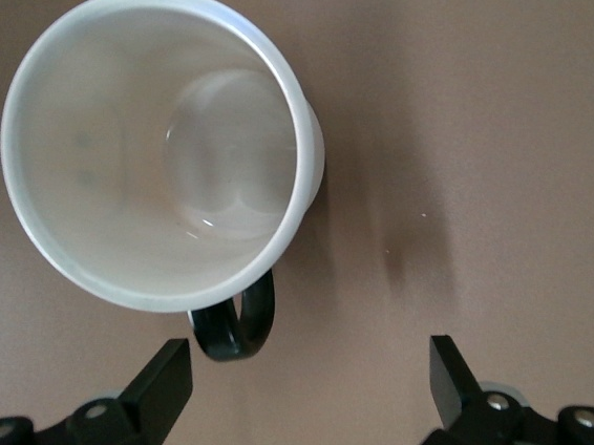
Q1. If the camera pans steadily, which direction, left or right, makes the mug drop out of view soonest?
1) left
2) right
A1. 2)

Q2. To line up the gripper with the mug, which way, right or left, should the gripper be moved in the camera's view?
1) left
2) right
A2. 1)

